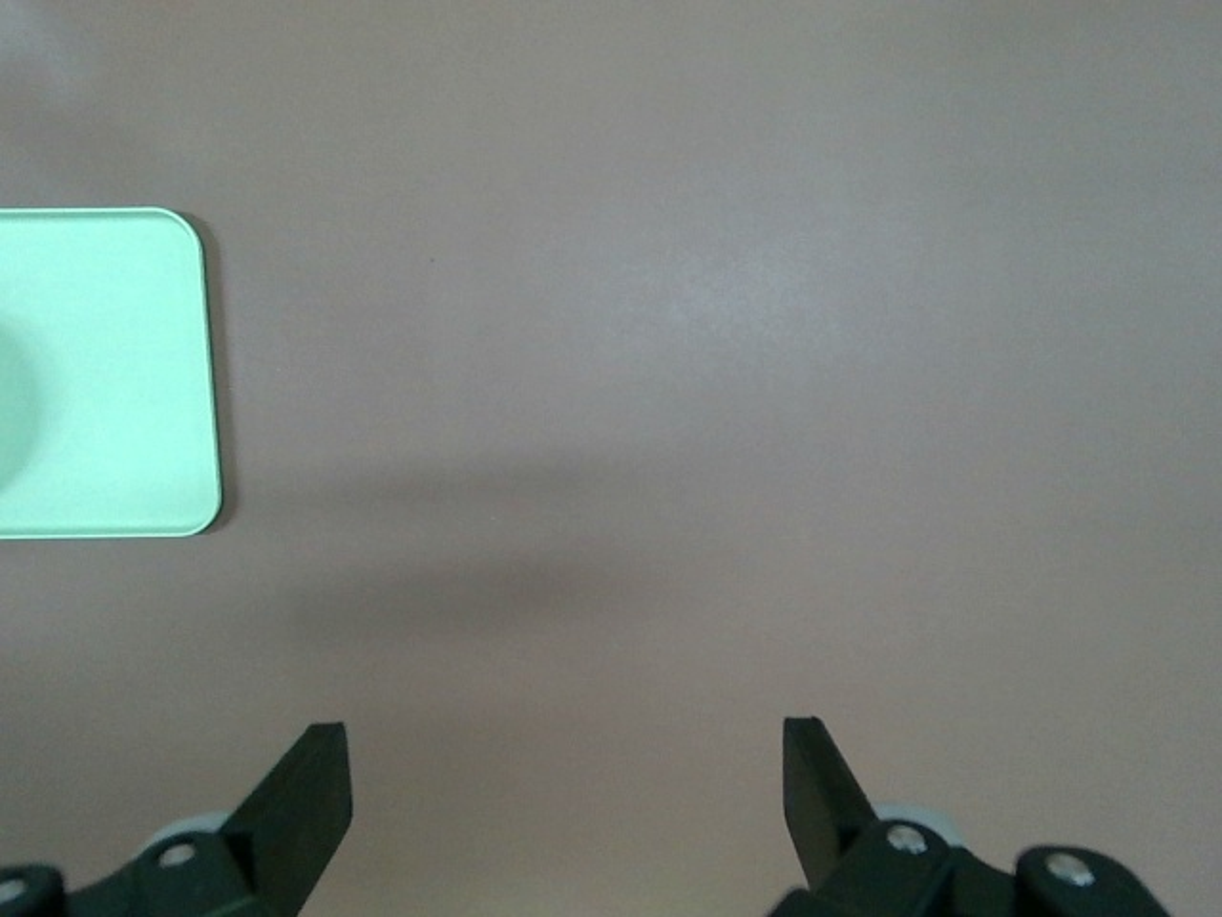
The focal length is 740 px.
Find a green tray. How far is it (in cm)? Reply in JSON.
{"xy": [107, 415], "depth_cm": 60.6}
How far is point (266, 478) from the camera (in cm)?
61.6
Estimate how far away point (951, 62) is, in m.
0.57
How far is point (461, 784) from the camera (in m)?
0.65
